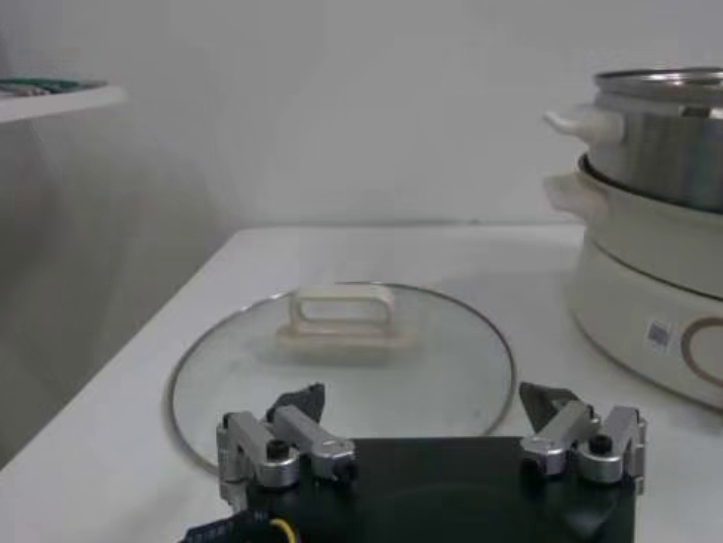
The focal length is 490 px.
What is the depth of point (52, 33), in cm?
64.7
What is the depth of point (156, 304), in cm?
81.1
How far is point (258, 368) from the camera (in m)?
0.412
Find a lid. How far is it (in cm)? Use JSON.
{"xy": [409, 356], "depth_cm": 42.2}
